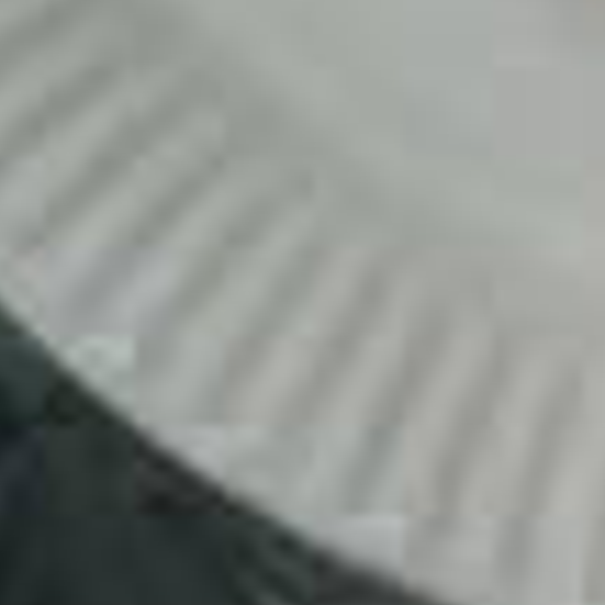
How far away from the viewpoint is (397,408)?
17.9 centimetres

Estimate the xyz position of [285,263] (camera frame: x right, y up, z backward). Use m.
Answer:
(-0.002, 0.004, -0.181)

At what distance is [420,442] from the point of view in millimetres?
179

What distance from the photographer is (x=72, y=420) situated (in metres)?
0.227

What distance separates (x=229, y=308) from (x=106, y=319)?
1.4cm

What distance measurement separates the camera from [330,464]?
18.2 centimetres

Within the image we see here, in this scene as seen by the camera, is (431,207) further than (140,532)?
No

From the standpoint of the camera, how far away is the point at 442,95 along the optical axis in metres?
0.173

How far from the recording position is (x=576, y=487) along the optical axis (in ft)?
0.571

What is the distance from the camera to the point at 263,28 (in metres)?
0.177

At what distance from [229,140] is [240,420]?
0.100 feet

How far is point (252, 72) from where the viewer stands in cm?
17.9

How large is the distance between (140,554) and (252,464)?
5.2 centimetres

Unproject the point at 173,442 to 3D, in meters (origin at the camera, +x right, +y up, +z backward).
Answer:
(-0.014, -0.016, -0.189)

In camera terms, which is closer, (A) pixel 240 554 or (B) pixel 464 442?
(B) pixel 464 442

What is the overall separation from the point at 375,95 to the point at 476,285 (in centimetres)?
2.2

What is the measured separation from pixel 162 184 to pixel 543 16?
0.146ft

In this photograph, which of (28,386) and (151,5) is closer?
(151,5)

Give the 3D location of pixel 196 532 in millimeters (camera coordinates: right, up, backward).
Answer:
(-14, -31, -228)

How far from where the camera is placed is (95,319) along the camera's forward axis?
18.7 cm
